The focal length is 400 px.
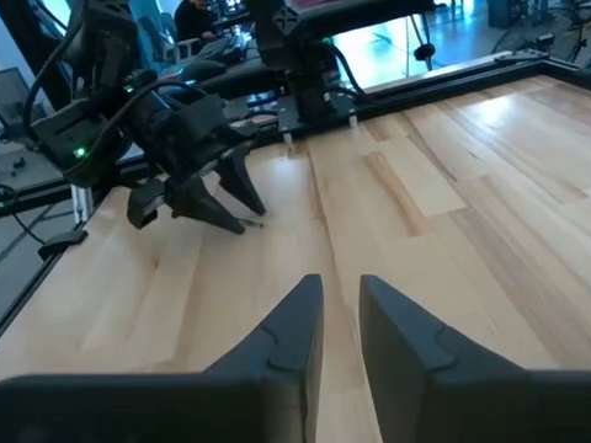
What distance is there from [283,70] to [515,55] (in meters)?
0.395

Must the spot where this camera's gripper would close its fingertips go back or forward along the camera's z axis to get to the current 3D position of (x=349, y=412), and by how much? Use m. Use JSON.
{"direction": "forward", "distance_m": 0.127}

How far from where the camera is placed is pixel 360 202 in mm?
432

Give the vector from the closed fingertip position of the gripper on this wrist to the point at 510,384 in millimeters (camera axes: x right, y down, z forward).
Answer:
(10, -2, -66)

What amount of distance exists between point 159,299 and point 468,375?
35.9cm

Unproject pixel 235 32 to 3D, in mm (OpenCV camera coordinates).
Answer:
(-168, -534, 1139)

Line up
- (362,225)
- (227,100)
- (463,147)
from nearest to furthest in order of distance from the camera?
(362,225)
(463,147)
(227,100)

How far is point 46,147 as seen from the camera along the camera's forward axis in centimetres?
38.6

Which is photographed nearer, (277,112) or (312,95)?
(312,95)

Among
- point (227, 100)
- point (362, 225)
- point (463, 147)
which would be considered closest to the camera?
point (362, 225)

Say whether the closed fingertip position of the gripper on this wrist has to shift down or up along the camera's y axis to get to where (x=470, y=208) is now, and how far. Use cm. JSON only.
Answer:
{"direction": "up", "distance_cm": 3.2}

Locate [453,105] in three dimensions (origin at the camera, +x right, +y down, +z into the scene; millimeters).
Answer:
(239, -176, 599)

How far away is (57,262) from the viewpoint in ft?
1.629

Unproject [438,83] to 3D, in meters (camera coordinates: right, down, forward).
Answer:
(0.235, -0.227, 0.649)

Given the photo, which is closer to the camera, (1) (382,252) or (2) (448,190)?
(1) (382,252)

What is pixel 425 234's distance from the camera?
1.176ft

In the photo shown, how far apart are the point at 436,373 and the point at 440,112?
1.949ft

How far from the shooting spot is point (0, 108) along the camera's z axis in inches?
145.33

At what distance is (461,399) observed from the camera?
5.2 cm

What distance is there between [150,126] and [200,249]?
13.6 cm

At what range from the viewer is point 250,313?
331 mm

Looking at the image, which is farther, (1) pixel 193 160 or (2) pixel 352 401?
(1) pixel 193 160

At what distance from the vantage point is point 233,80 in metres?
0.918

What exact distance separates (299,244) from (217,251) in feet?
0.298

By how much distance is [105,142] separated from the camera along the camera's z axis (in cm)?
41.1

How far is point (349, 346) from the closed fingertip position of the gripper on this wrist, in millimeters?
182

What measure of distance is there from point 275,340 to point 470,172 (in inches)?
16.20
